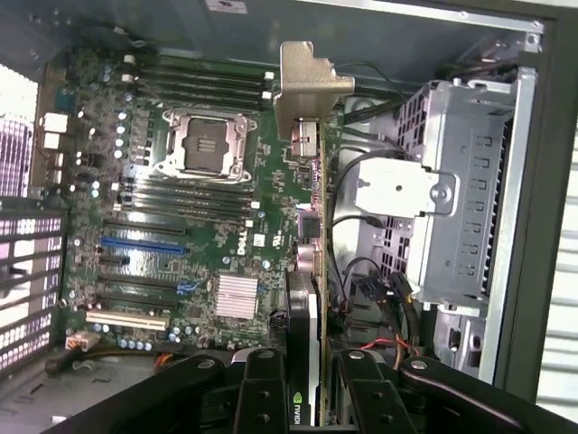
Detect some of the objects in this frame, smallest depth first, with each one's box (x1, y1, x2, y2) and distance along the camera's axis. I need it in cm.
- black power cable: [387, 271, 420, 345]; 29.9 cm
- black power cable: [353, 275, 406, 369]; 30.0 cm
- black power cable: [335, 61, 407, 101]; 37.8 cm
- CPU socket: [154, 108, 257, 184]; 38.3 cm
- silver heatsink: [215, 275, 258, 319]; 38.6 cm
- green motherboard: [54, 49, 325, 351]; 38.9 cm
- black power cable: [332, 214, 383, 229]; 39.7 cm
- black power cable: [343, 99, 404, 125]; 39.7 cm
- black power cable: [342, 127, 402, 150]; 40.1 cm

